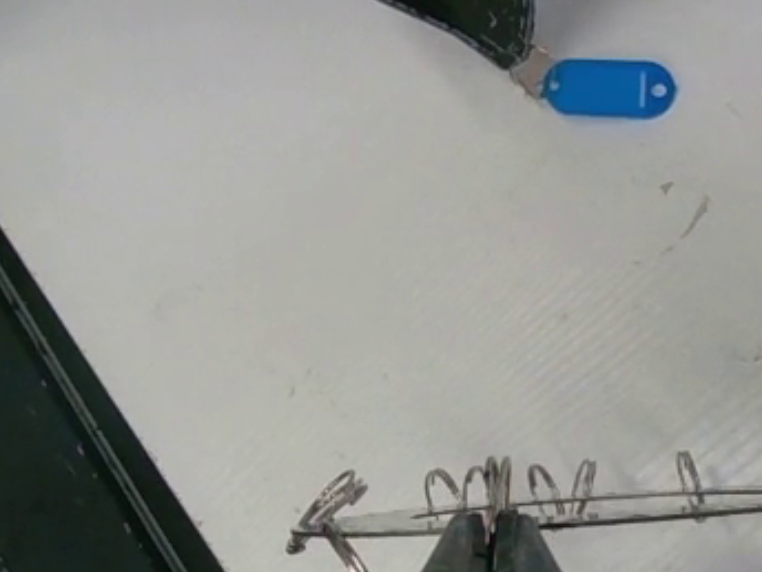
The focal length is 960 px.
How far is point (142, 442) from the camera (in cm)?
41.7
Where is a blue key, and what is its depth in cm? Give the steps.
Location: (594, 89)
Edges: (543, 89), (676, 89)
Apparent size = 676 - 543 = 133 px
Physical size ≈ 5.1 cm
Depth = focal length · physical size / apparent size = 960 · 5.1 / 133 = 36.8 cm
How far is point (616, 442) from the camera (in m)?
0.35
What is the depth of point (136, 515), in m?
0.42
